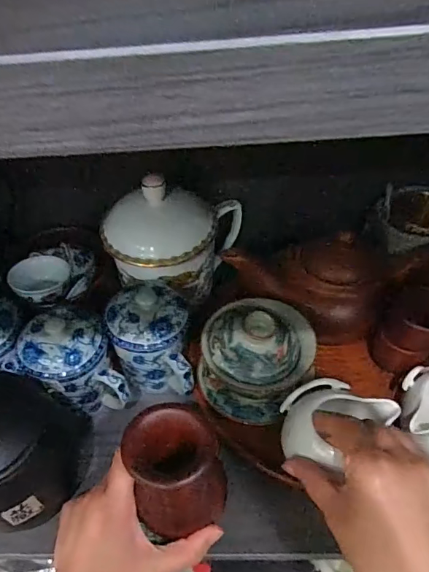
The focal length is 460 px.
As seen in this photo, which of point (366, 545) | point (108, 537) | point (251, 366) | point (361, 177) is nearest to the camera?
point (366, 545)

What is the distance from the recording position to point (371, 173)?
1.701 ft

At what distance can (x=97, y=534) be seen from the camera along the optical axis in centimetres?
32.4

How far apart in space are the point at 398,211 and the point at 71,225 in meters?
0.359

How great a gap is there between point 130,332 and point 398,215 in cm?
30.3

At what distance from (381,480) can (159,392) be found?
0.248m

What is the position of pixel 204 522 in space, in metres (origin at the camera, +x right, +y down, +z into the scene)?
(-0.008, 0.183, 0.337)

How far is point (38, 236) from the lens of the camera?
53.3cm

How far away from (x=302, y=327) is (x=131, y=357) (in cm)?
16.0

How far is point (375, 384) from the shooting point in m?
0.461

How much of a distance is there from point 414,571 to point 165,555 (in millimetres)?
178

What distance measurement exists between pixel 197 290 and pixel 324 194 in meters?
0.172

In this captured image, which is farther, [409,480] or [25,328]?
[25,328]

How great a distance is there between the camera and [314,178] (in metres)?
0.527

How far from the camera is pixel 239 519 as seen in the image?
1.270ft

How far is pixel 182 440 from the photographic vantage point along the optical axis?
31.8 cm

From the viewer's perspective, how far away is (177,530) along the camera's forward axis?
0.332m

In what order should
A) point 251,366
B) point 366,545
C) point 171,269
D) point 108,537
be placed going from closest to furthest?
point 366,545 < point 108,537 < point 251,366 < point 171,269

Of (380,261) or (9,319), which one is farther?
(380,261)

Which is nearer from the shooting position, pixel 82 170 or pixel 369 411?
pixel 369 411

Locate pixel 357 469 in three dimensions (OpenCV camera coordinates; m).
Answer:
(0.091, 0.118, 0.290)

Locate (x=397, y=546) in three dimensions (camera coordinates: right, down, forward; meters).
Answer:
(0.108, 0.154, 0.262)

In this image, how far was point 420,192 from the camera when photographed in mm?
506
